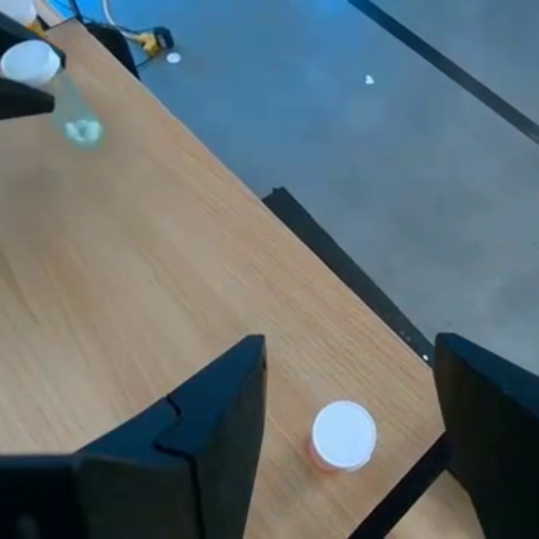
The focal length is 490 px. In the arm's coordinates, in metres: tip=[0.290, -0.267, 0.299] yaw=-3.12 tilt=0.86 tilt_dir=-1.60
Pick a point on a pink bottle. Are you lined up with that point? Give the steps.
Pink bottle: pixel (345, 434)
Going straight down, the gripper lands at: (323, 432)
Error right in the image ~ 0.009 m
Error up in the image ~ 0.000 m
Image right, in the arm's axes = (cos(yaw), sin(yaw)) = (cos(-3.12), sin(-3.12)) = (-1.000, -0.022)
Image up, in the arm's axes = (-sin(yaw), cos(yaw)) = (0.022, -1.000)
Move = error right * image right + error up * image up = 0.009 * (-1.000, -0.022) + 0.000 * (0.022, -1.000) = (-0.009, 0.000) m
Target = tip + move = (0.290, -0.267) + (-0.009, 0.000) = (0.281, -0.267) m
Distance to move = sqrt((-0.009)**2 + 0.000**2) = 0.009 m
Lined up (within 0.02 m)? 0.009 < 0.02, so yes
